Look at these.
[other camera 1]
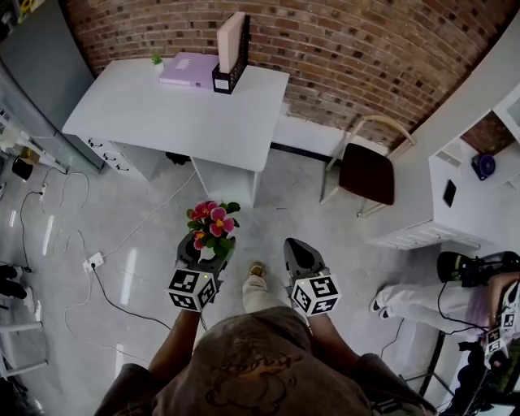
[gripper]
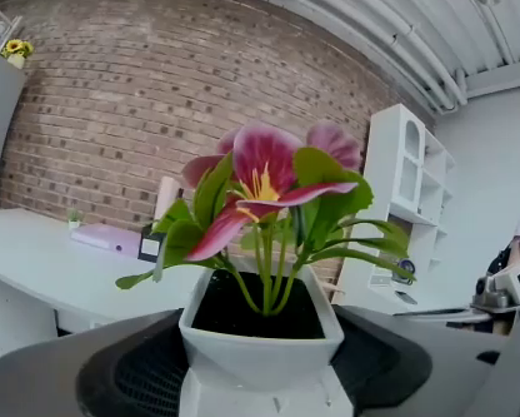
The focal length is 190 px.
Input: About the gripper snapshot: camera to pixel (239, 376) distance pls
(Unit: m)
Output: 0.084 m.
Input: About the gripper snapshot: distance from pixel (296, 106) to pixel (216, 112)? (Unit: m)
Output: 0.498 m.
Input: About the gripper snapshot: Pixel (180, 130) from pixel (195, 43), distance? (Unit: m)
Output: 0.587 m.
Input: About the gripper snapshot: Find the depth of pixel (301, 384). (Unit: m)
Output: 0.086 m.
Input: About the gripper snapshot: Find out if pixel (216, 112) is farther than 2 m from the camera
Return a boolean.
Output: False
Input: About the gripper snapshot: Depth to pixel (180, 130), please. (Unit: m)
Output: 0.911 m.
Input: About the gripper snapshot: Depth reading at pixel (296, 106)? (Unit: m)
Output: 1.092 m.
